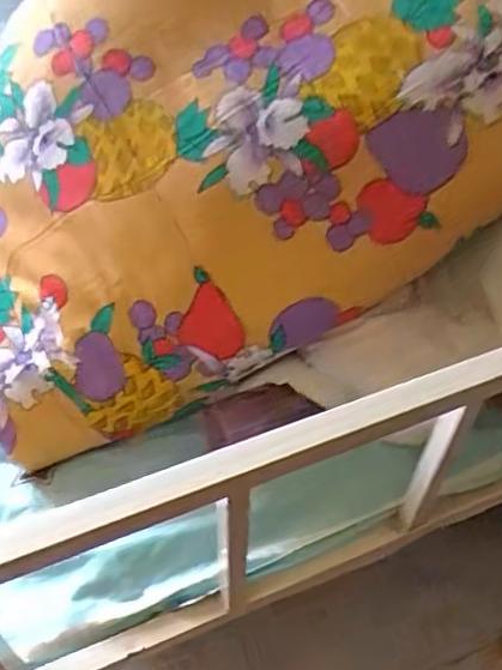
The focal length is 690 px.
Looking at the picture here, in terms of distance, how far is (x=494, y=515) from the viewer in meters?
1.12

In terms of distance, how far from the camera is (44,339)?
0.71 m

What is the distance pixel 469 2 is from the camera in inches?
26.36

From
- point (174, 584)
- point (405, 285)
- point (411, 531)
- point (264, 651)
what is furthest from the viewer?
point (264, 651)

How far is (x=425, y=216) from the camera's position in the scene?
0.68 m

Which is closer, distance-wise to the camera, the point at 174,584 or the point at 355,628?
the point at 174,584

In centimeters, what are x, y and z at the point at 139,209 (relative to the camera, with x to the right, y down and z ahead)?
(-10.5, -11.4, 69.2)

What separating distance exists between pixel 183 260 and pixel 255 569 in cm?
30.9

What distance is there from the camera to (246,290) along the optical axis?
2.281 feet

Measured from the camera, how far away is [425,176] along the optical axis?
67.2 cm

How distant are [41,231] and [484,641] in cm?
88.5

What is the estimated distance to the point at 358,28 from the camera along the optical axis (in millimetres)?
686

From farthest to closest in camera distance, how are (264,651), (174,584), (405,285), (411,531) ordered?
(264,651) > (405,285) > (411,531) > (174,584)

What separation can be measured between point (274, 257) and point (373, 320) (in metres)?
0.14

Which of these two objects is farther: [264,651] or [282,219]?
[264,651]

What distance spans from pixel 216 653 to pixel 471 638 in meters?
0.41

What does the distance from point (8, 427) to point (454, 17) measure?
0.57m

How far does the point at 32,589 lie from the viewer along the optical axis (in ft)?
2.07

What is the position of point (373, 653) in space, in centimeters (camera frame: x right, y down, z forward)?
(19.6, 50.7, 102.7)

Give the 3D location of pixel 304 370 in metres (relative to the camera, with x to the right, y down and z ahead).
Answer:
(0.060, 0.043, 0.763)

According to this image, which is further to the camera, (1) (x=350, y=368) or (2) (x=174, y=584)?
(1) (x=350, y=368)

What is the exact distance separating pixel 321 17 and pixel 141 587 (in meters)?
0.56

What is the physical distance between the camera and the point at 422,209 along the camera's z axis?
681mm
